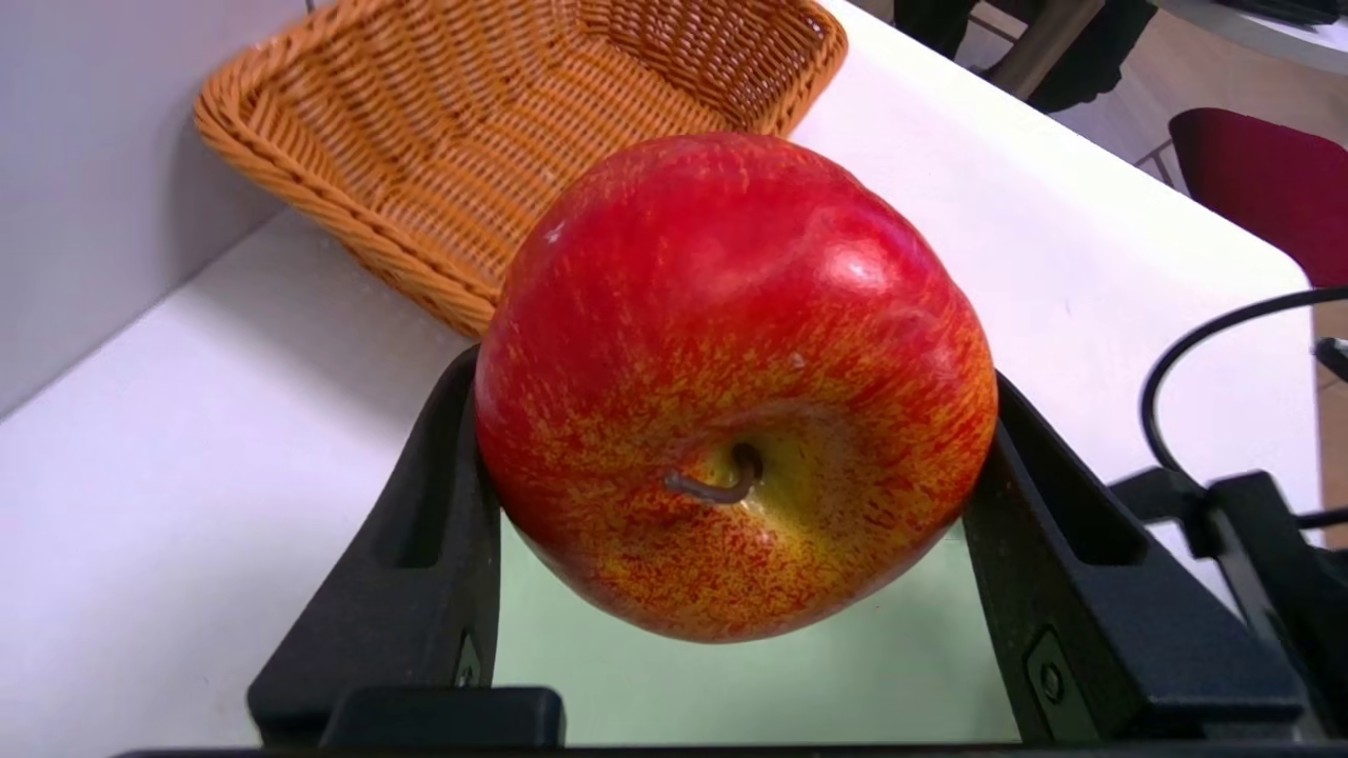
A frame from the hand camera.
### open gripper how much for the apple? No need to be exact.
7 centimeters

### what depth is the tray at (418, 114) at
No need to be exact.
35 centimeters

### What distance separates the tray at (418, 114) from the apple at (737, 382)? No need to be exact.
34 centimeters

